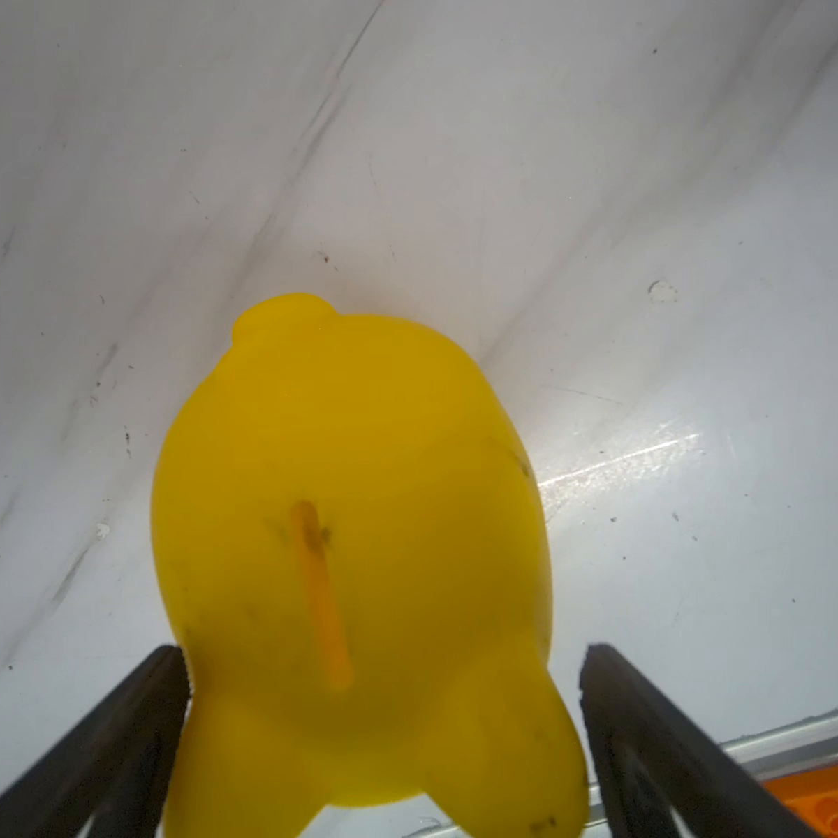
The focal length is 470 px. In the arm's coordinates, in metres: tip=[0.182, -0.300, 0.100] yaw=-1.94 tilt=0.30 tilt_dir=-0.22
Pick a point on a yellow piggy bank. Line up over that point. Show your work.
Yellow piggy bank: pixel (333, 661)
Going straight down, the gripper lands at: (386, 674)
Error right in the picture ≈ -0.009 m
Error up in the picture ≈ 0.009 m
Picture right, in the arm's axes = (cos(yaw), sin(yaw)) = (cos(-1.94), sin(-1.94)) = (-0.361, -0.933)
Picture up, in the arm's axes = (-sin(yaw), cos(yaw)) = (0.933, -0.361)
Move = error right * picture right + error up * picture up = -0.009 * (-0.361, -0.933) + 0.009 * (0.933, -0.361) = (0.012, 0.005) m
New position = tip + move = (0.182, -0.300) + (0.012, 0.005) = (0.194, -0.295) m
Distance to move = sqrt(0.012^2 + 0.005^2) = 0.013 m
Lined up already (within 0.02 m)? 0.013 < 0.02, so yes
